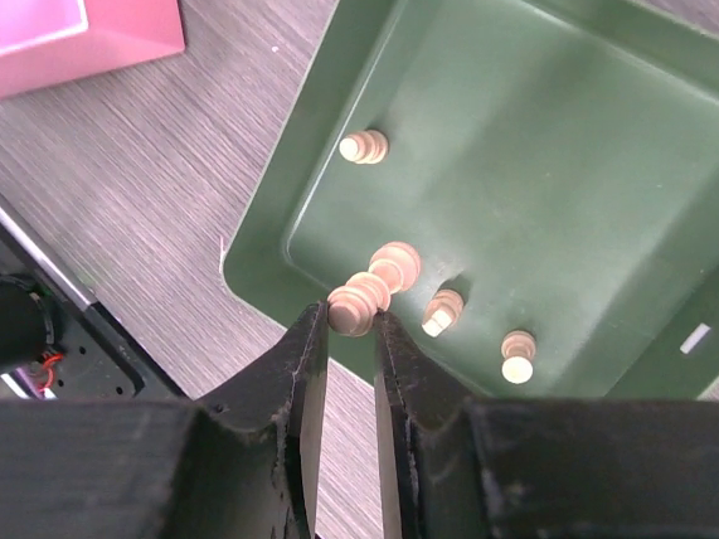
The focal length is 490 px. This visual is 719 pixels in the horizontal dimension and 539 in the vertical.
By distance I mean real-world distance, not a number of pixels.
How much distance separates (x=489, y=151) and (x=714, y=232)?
4.17 inches

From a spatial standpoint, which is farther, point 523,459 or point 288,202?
point 288,202

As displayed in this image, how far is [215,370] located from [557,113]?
25.5cm

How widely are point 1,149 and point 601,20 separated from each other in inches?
15.00

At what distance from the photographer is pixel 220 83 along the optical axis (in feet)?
0.91

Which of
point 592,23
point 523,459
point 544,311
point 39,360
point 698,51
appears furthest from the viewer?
point 39,360

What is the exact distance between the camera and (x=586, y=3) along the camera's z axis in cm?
18.4

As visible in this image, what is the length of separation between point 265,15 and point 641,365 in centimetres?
26.0

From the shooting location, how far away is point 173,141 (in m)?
0.30

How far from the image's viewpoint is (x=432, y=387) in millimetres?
85

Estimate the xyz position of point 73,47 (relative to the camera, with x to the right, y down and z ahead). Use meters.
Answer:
(-0.140, -0.109, 0.236)

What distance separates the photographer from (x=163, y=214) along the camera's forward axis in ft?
1.02

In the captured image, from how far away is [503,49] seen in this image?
22.6 cm

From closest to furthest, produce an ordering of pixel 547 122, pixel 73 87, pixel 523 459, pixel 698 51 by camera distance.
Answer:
pixel 523 459
pixel 698 51
pixel 547 122
pixel 73 87

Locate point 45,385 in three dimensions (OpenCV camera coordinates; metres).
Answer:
(-0.234, 0.087, 0.366)

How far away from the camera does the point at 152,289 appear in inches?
12.96

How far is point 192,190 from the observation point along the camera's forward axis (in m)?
0.30

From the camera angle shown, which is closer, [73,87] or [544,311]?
[544,311]

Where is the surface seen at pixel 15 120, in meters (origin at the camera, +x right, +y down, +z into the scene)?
(-0.236, -0.103, 0.333)

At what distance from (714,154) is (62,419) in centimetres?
25.5

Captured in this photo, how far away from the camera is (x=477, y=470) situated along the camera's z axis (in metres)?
0.04

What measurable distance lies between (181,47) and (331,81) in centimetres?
10.8

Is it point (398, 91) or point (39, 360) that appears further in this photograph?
point (39, 360)
